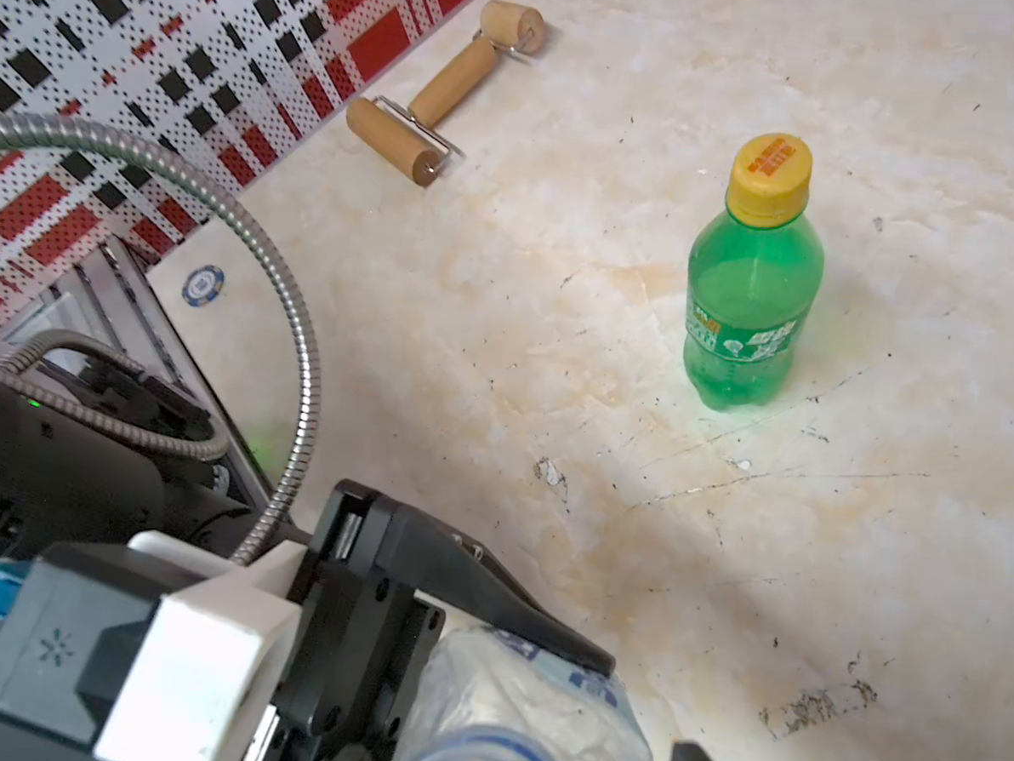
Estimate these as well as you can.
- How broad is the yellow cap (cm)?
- 2.9 cm
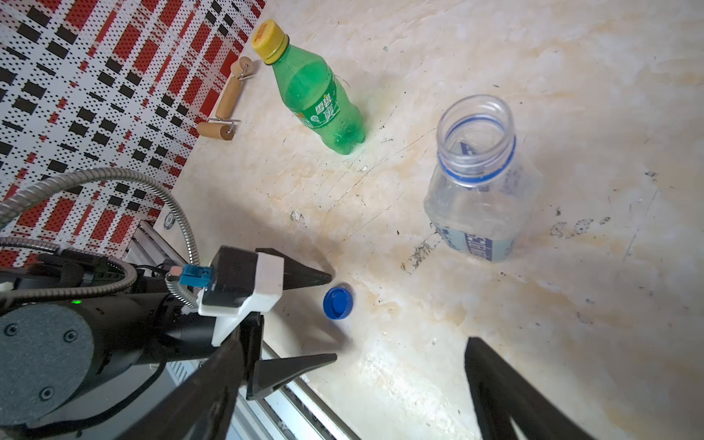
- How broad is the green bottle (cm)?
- 5.9 cm
